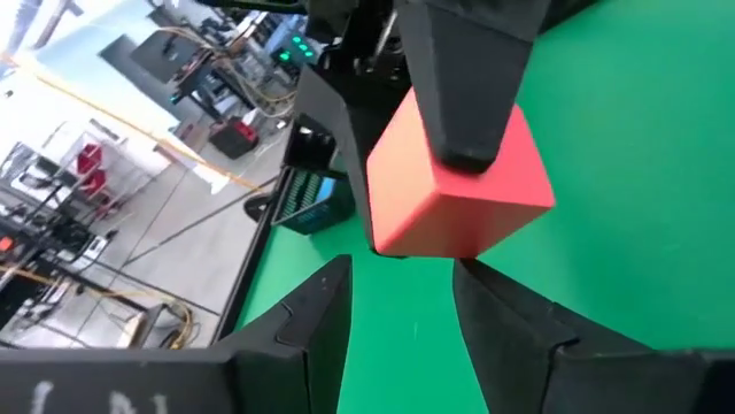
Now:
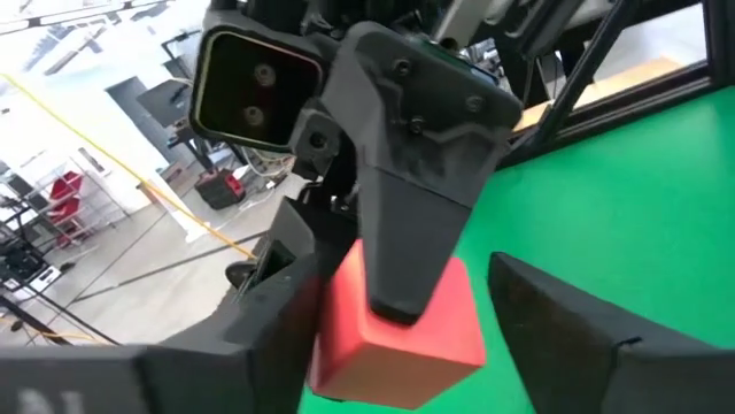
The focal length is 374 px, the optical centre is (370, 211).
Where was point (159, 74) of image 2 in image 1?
[145, 27]
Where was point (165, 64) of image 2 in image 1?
[150, 16]
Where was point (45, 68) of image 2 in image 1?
[33, 41]
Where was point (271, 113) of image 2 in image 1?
moved
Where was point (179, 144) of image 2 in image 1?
[183, 98]
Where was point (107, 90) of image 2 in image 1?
[100, 54]
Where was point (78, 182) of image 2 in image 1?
[99, 153]
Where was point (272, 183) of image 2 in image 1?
[283, 123]
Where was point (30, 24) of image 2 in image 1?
out of view
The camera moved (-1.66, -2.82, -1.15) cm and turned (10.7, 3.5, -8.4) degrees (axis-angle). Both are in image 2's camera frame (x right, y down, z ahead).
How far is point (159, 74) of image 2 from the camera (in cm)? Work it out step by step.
Same point in image 1: (145, 27)
Lens distortion: small
Without the rotation = (145, 27) rotated by (-10.7, -3.5, 8.4) degrees = (156, 72)
Shift in x = 156 - 159 = -3 px, too small to triangulate
Depth: about 468.5 cm
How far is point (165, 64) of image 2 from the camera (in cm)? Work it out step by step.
Same point in image 1: (150, 16)
Lens distortion: small
Without the rotation = (150, 16) rotated by (-10.7, -3.5, 8.4) degrees = (163, 63)
Shift in x = 163 - 165 = -2 px, too small to triangulate
Depth: about 472.0 cm
